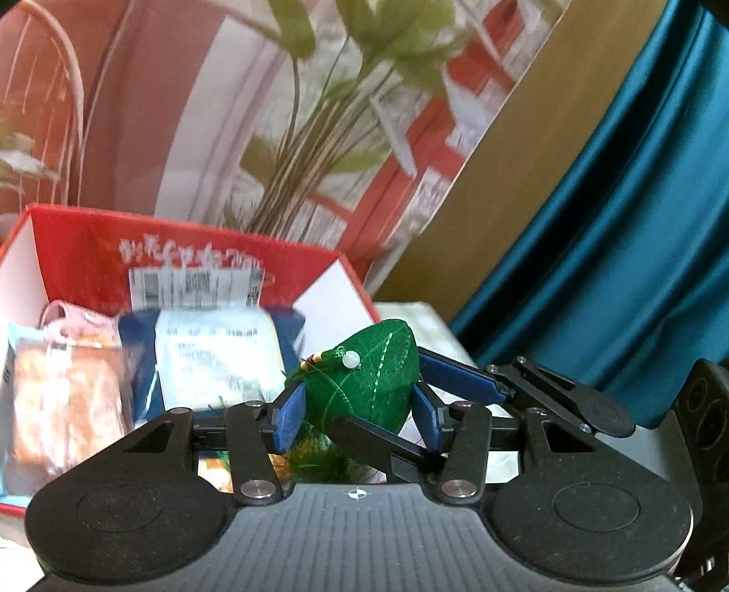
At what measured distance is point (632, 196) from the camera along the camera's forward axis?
0.46 metres

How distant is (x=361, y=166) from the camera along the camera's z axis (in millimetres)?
450

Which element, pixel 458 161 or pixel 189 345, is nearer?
pixel 189 345

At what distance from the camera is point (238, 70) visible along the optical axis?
11.25 inches

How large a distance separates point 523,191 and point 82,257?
71.0 cm

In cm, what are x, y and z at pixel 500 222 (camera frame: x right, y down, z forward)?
(29.4, -17.6, 64.3)

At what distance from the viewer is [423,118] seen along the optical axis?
409mm

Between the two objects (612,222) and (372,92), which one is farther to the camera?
(612,222)

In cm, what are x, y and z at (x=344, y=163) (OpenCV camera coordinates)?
(-1.8, -19.8, 43.8)

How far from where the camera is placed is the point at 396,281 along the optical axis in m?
0.65

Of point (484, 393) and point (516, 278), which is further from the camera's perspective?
point (516, 278)

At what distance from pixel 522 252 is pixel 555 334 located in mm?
223

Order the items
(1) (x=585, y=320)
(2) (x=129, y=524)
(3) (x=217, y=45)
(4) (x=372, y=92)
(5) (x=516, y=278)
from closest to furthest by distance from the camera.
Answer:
(2) (x=129, y=524), (3) (x=217, y=45), (4) (x=372, y=92), (1) (x=585, y=320), (5) (x=516, y=278)

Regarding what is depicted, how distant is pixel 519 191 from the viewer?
23.59 inches

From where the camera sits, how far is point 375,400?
13.0cm

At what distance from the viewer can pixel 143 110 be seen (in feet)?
0.88

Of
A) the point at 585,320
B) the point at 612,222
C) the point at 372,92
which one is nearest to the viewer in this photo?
the point at 372,92

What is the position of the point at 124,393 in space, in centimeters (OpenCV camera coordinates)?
(-14.3, 5.3, 16.9)

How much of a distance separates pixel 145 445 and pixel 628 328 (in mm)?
539

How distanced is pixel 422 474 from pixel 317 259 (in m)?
0.26

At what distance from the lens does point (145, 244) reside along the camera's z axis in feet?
0.78

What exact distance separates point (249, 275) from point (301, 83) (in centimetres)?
23.4

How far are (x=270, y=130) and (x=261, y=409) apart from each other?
372mm
